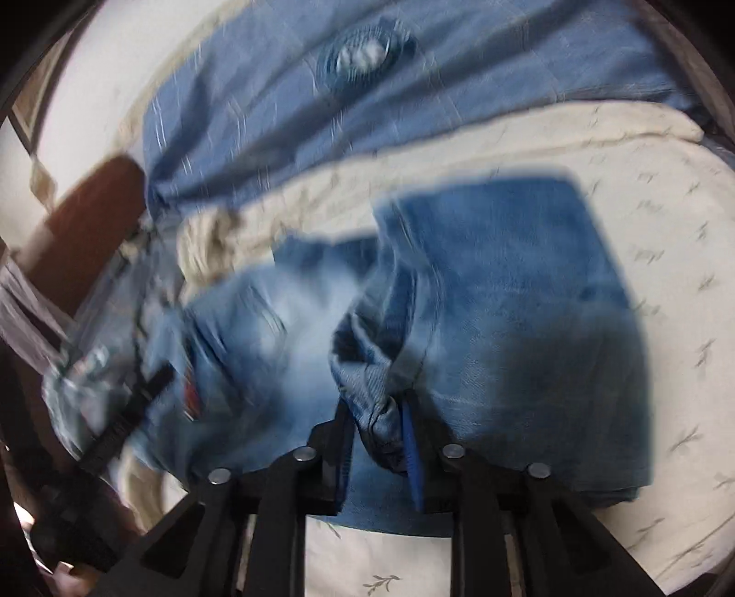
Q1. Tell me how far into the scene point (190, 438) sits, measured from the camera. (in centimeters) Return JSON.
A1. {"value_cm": 17}

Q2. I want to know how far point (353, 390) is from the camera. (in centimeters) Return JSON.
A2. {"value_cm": 13}

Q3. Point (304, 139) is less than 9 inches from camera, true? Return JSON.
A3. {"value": false}

